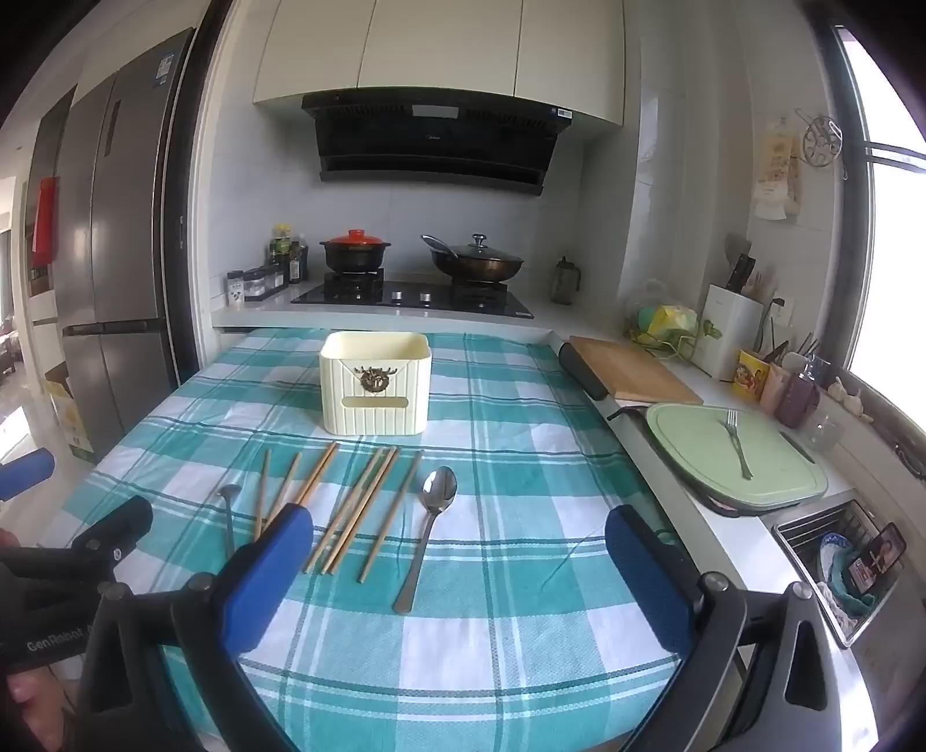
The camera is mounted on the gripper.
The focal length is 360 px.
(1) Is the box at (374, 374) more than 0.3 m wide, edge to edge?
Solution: Nope
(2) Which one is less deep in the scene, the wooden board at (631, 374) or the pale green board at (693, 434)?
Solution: pale green board
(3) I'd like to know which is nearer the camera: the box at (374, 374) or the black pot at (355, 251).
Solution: box
